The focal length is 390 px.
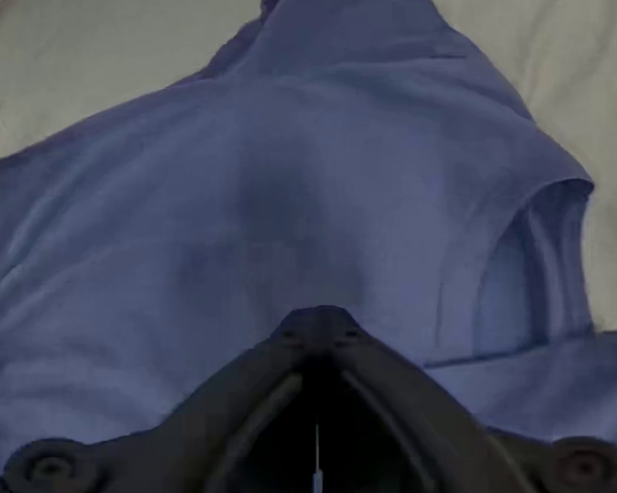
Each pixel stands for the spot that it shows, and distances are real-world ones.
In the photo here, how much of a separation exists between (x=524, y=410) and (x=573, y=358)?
0.04 metres

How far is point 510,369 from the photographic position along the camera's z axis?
17.6cm

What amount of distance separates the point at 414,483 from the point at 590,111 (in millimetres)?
265

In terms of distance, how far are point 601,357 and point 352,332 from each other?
0.514ft

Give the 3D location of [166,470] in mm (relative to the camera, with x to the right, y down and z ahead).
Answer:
(-22, 38, 55)

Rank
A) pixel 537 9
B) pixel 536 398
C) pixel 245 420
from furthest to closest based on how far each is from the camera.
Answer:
pixel 537 9, pixel 536 398, pixel 245 420

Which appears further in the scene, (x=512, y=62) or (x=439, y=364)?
(x=512, y=62)

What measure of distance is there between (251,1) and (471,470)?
1.389 ft

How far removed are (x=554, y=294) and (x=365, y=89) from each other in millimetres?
172

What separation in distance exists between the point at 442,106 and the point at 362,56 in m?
0.08

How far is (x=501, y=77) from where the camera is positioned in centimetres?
22.9

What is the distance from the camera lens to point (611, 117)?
203mm

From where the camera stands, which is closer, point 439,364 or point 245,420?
point 245,420

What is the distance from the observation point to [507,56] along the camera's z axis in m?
0.24

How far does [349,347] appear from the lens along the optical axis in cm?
9.2

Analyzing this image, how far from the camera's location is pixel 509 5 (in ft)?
0.86

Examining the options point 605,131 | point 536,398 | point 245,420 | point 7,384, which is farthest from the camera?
point 7,384

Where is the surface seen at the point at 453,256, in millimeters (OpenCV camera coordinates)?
(75, 7, 194)

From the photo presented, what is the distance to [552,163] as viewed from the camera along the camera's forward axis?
0.19 metres

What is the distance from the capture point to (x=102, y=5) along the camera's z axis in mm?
450

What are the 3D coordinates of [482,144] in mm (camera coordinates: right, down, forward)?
(103, -56, 206)

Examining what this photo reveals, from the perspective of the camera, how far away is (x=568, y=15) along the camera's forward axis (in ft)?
0.79

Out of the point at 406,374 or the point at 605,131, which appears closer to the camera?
the point at 406,374
